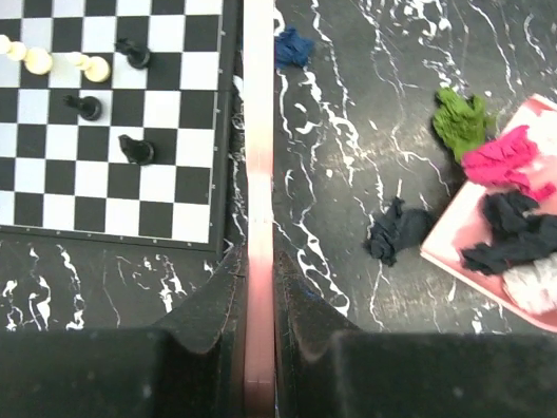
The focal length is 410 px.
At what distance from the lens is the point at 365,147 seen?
0.386 meters

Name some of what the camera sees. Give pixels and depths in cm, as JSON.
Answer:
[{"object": "pink brush", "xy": [258, 132], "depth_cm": 13.5}, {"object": "magenta scrap", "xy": [512, 156], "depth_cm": 29.7}, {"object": "table", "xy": [359, 16], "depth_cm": 38.4}]

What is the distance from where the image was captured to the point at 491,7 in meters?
0.366

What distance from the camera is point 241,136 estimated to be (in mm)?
404

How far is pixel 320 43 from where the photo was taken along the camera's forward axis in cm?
39.0

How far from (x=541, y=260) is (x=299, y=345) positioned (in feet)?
1.011

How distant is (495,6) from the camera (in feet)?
1.201

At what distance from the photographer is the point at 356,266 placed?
0.390 meters

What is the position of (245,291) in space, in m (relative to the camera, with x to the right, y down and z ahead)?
(-0.009, 0.023, 0.117)

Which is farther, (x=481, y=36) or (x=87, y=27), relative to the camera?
(x=87, y=27)

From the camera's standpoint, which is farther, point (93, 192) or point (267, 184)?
point (93, 192)

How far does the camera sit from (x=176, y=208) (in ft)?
1.291

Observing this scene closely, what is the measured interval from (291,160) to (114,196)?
17.8 cm

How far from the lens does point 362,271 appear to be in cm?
38.9

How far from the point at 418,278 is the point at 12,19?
482mm

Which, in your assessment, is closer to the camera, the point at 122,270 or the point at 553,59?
the point at 553,59

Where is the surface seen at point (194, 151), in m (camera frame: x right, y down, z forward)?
(-0.079, -0.054, 0.389)

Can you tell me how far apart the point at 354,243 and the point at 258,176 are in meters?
0.264
